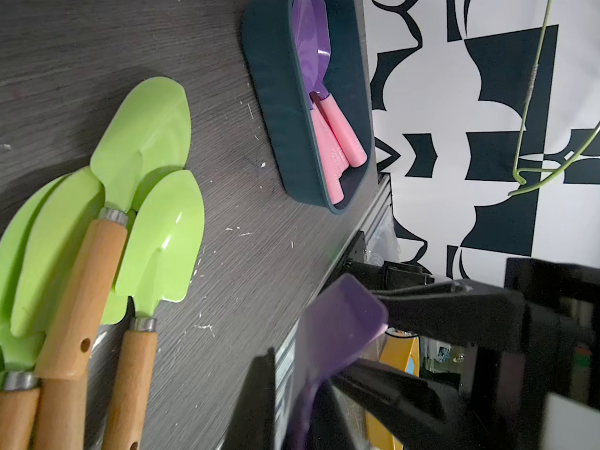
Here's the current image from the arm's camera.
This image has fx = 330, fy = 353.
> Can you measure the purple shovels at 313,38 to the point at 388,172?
Roughly 50.4 centimeters.
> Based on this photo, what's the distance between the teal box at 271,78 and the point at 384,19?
Roughly 47.3 centimeters.
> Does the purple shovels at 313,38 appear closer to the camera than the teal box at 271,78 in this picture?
No.
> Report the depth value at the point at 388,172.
Roughly 79.7 centimeters.
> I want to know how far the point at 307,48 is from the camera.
Roughly 32.8 centimeters.
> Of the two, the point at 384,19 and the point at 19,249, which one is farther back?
The point at 384,19.
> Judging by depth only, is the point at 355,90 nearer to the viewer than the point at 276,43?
No.
